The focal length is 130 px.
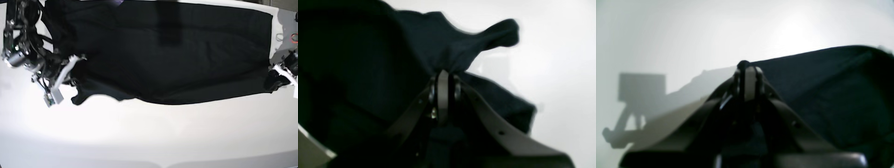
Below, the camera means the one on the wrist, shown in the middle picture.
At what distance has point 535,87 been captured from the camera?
221 millimetres

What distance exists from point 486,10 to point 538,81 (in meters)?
0.16

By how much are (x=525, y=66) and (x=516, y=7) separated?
0.372 ft

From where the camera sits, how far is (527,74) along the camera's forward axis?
0.22 m

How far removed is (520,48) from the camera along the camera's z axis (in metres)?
0.23

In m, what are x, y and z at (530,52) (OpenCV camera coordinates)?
(0.147, -0.056, 0.227)

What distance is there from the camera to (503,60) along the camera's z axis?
0.23m

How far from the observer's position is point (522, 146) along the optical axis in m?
0.05

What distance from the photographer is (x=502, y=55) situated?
0.23 metres

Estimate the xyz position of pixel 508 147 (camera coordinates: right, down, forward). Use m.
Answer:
(0.023, 0.024, 0.048)

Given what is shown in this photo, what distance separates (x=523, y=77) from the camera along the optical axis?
22.2 centimetres

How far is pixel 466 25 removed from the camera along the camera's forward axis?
9.33 inches

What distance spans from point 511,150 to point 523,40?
23.7cm

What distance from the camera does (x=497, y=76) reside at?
0.23 metres

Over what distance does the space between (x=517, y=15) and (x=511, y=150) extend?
0.26 metres

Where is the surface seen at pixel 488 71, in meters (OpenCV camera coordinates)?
(0.073, -0.023, 0.228)

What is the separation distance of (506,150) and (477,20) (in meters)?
0.24

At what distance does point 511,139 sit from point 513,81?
19.4 centimetres
